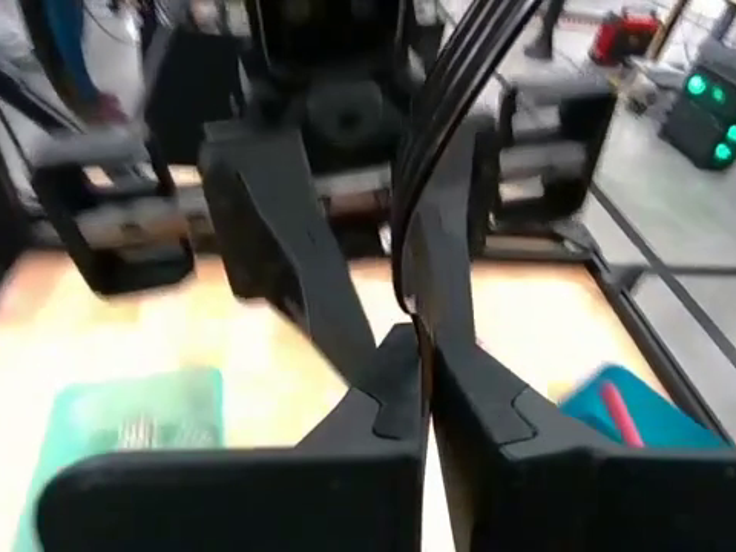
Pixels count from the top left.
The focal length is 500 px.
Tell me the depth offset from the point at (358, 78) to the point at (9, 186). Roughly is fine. Just about 0.37 m.
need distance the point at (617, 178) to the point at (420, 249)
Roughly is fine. Best guess: 3.15 m.
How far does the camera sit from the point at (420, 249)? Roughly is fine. It's 0.14 m away.
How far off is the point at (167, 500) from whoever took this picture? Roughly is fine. Somewhere near 0.04 m.
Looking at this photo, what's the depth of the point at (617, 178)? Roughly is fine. Roughly 2.88 m from the viewpoint.
